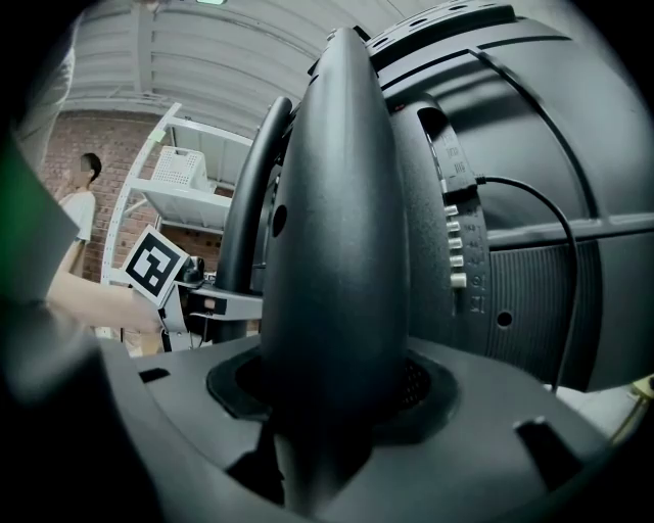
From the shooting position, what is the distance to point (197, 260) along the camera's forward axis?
17.1cm

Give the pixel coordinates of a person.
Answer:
(76,219)
